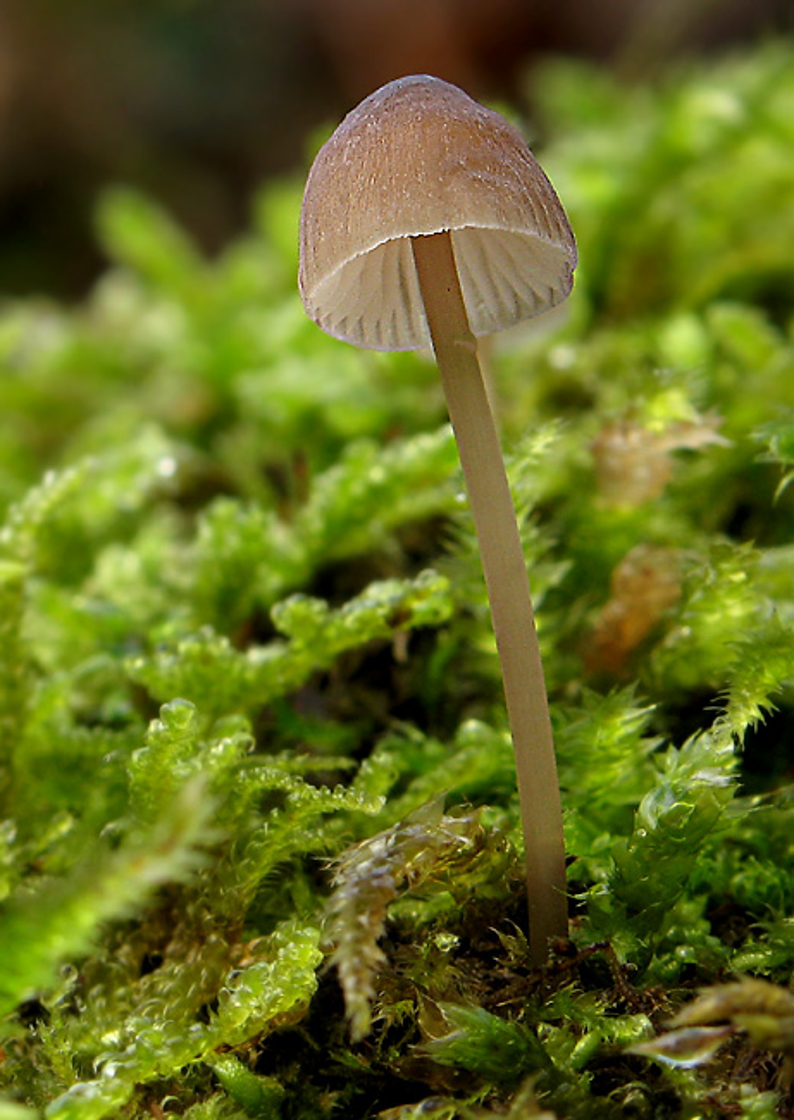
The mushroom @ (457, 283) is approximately 0.5 inches in width.
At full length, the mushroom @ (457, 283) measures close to 2.0 inches.
